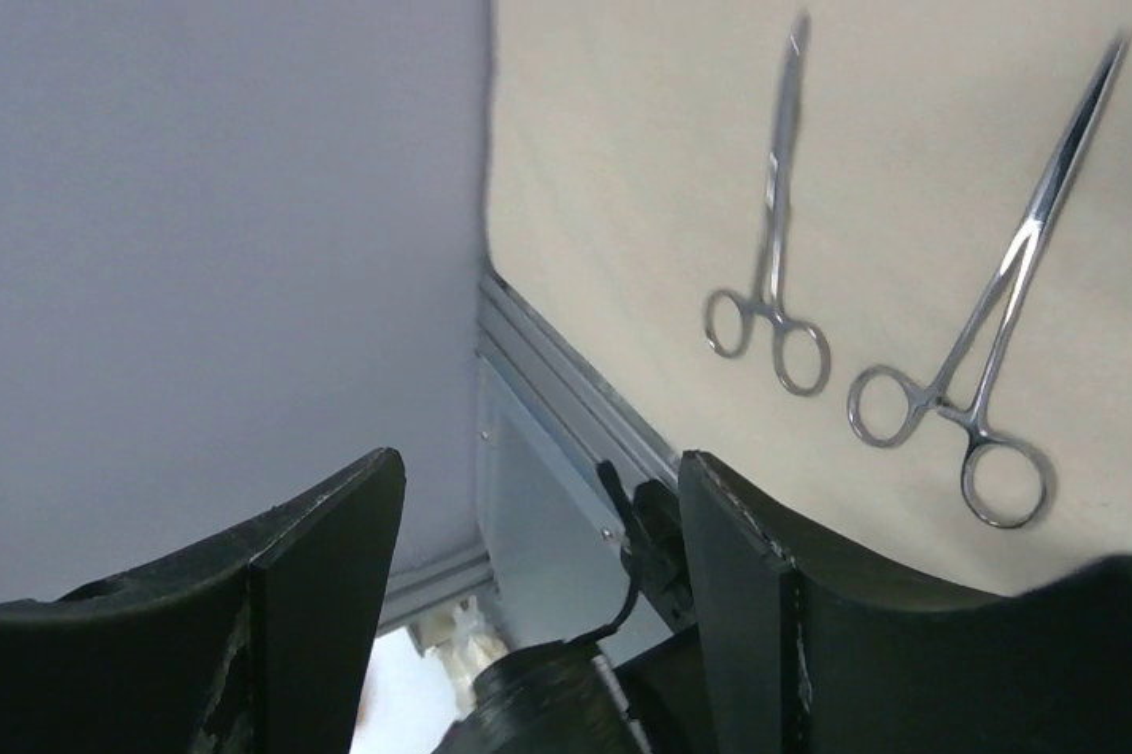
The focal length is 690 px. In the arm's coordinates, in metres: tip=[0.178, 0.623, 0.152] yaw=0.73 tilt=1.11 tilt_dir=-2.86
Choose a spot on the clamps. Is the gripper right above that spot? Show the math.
Clamps: pixel (772, 238)
Where the gripper would land: (929, 344)
Gap right in the image: about -0.065 m
Gap up in the image: about 0.017 m
Image right, in the arm's axes = (cos(yaw), sin(yaw)) = (cos(0.73), sin(0.73)) = (0.745, 0.667)
Image up, in the arm's axes = (-sin(yaw), cos(yaw)) = (-0.667, 0.745)
Move = gap right * image right + gap up * image up = -0.065 * (0.745, 0.667) + 0.017 * (-0.667, 0.745) = (-0.060, -0.031) m
New position = tip + move = (0.178, 0.623) + (-0.060, -0.031) = (0.118, 0.592) m
Length of the move = sqrt((-0.060)^2 + (-0.031)^2) = 0.068 m
Lined up (within 0.02 m)? 0.068 >= 0.02, so no
